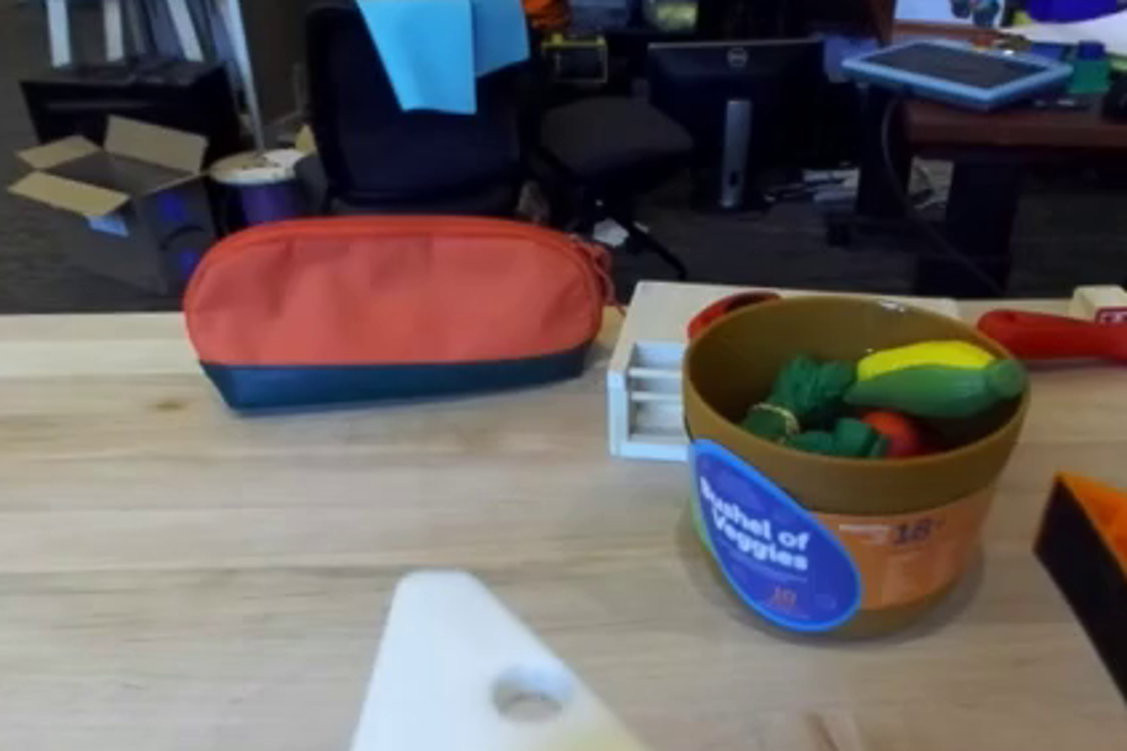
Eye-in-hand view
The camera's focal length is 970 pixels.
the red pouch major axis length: 24.4cm
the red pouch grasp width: 10.5cm
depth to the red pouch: 55.0cm
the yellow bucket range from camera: 36.4cm
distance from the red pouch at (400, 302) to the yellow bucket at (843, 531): 30.1cm
